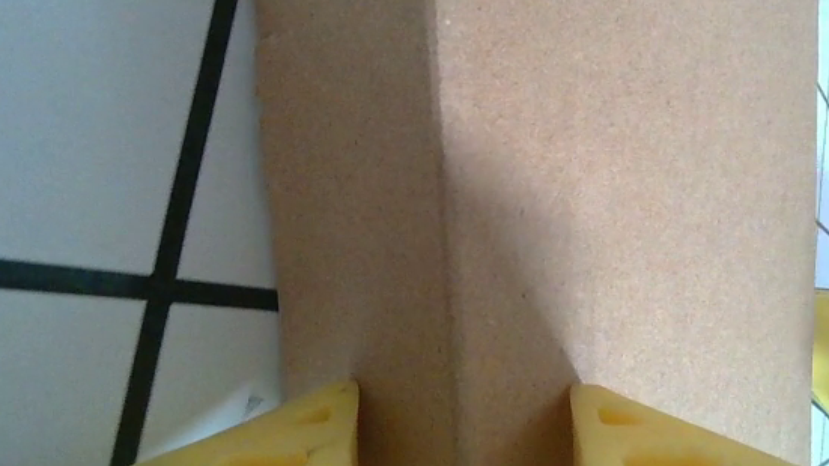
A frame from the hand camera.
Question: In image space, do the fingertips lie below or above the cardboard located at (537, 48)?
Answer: In the image, the fingertips are below the cardboard located at (537, 48).

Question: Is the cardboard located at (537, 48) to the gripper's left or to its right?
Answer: Should be right.

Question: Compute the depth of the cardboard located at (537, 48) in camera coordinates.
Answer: Looks like 3.3 inches.

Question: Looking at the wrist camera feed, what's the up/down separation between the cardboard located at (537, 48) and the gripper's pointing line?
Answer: Looks like 2.1 inches up.

